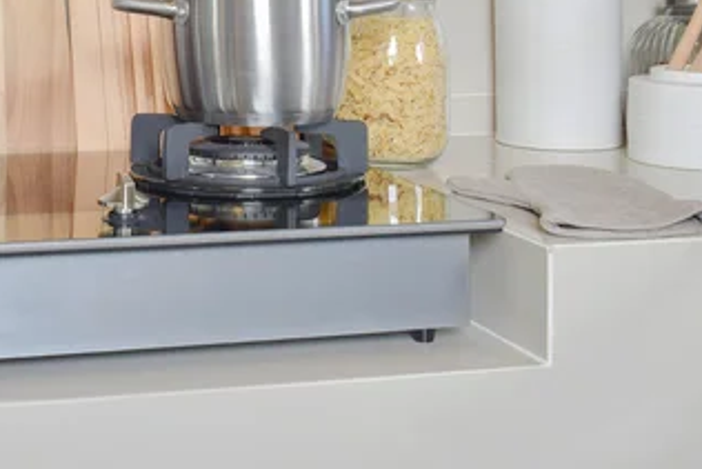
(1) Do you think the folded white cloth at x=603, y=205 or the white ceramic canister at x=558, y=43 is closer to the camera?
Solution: folded white cloth
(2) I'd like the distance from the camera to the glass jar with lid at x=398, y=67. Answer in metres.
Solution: 2.29
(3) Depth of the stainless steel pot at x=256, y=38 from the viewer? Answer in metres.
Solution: 1.99
